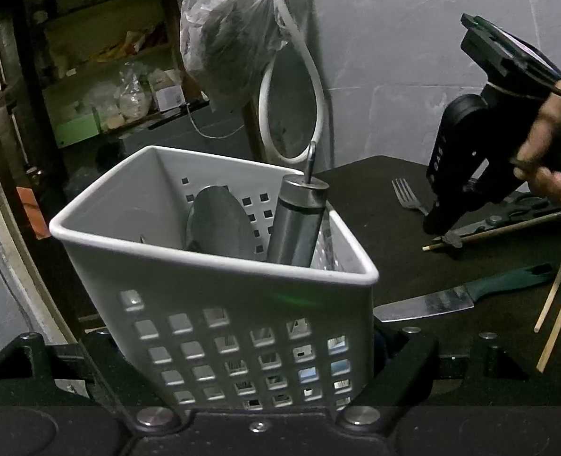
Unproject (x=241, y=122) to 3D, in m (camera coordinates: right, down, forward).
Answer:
(-0.130, -0.354, 1.153)

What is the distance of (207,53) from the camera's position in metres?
0.611

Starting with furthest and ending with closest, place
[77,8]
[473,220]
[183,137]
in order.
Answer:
[77,8], [183,137], [473,220]

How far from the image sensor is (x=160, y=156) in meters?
0.174

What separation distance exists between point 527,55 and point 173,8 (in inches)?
75.92

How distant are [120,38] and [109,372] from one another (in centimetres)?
209.1

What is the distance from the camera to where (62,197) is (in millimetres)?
1426

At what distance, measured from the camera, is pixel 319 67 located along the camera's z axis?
2.592 feet

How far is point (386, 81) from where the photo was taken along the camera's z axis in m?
0.605

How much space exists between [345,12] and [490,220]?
0.511 m

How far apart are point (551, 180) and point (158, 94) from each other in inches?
78.33

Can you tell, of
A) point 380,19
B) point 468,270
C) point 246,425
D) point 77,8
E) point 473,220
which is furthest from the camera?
point 77,8

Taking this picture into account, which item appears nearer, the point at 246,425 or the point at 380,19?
the point at 246,425

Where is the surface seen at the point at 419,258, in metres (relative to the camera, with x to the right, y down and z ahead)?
(0.141, 0.031, 0.339)

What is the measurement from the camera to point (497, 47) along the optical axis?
17.8 centimetres

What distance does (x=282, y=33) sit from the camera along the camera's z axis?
665mm

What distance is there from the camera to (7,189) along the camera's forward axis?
701 mm

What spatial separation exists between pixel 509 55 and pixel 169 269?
231 mm

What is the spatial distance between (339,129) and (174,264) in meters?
0.776

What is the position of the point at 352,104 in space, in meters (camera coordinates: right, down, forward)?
(0.159, -0.269, 0.732)

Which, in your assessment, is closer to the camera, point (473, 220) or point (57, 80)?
point (473, 220)

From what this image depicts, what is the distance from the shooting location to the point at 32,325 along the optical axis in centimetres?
74.0

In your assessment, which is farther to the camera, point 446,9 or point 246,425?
point 446,9
